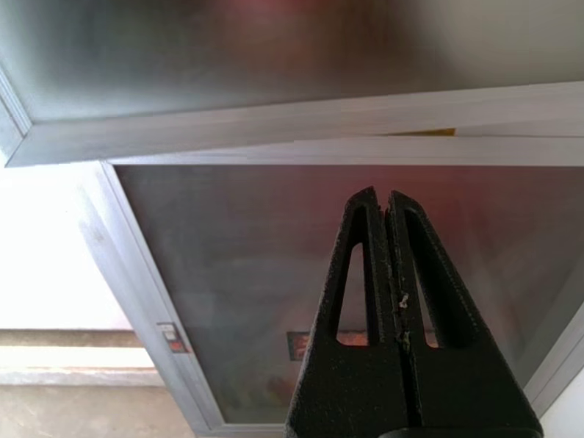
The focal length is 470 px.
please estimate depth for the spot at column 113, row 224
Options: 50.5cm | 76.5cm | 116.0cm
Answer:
50.5cm
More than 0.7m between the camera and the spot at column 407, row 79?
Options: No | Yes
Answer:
No
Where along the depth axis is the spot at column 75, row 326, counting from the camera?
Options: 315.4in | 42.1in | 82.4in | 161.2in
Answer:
42.1in
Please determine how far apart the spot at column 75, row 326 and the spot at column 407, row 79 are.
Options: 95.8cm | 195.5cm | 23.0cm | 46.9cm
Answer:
95.8cm
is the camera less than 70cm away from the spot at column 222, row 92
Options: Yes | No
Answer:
Yes
